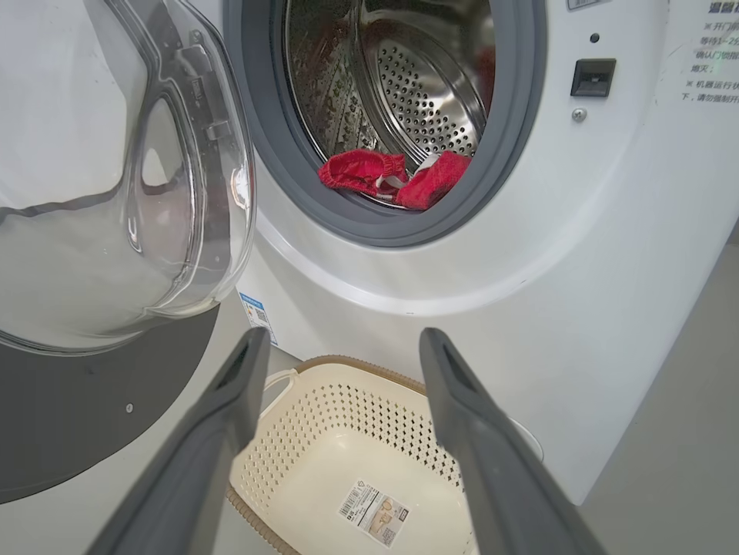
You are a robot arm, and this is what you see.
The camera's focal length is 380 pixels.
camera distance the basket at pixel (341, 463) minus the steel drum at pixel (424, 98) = -113mm
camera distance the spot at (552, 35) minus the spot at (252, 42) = -156mm
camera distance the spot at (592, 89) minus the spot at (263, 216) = -272mm
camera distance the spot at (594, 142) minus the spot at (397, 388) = -226mm
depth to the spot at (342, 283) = 499mm
